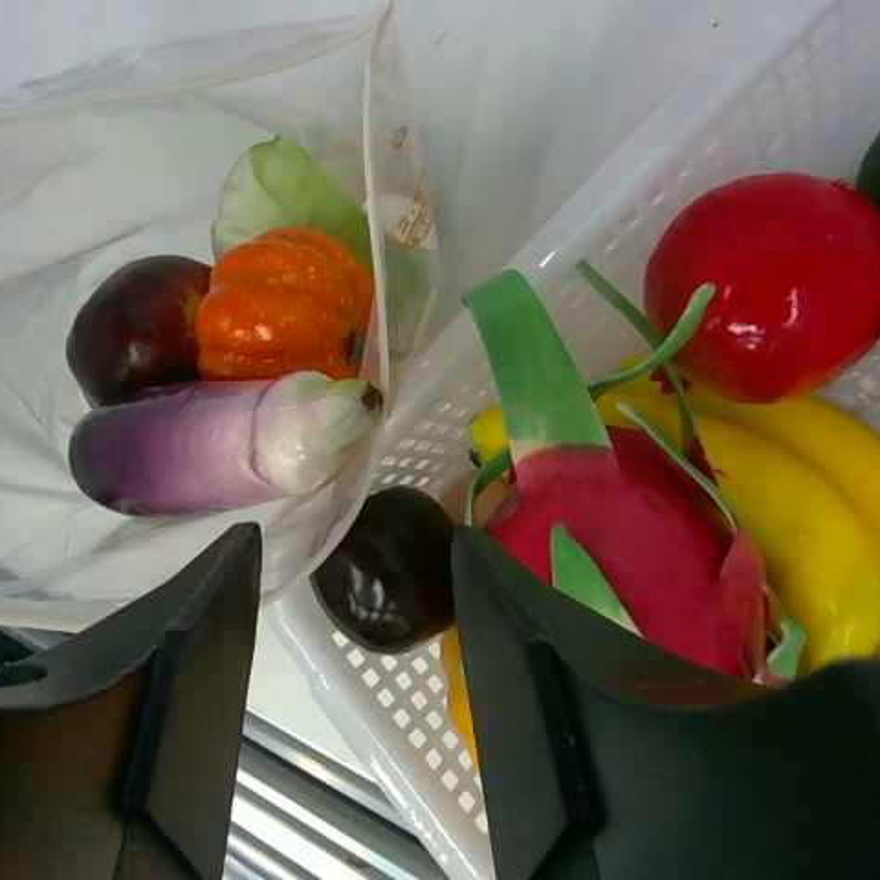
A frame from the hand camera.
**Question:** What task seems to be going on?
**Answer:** Moving produce between a basket and a bag

**Question:** Left/right offset of the red fruit at 769,275 with respect to the end effector? Tell me briefly.
**Answer:** About 4.9 inches to the right.

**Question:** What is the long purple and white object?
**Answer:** It is an eggplant, probably a fake one.

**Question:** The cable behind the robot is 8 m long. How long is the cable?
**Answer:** 8 m

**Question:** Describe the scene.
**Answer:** A black two-jawed gripper hovers over a clear plastic bag and a white perforated basket. The bag holds an eggplant, a small orange pumpkin, a dark round item and something leafy green. The basket holds a dragon fruit, bananas, a shiny red fruit and a dark round item, among other things.

**Question:** If the gripper were to line up with the dark fruit at 395,569, would it shift left or right? Tell me briefly.
**Answer:** Looks like right.

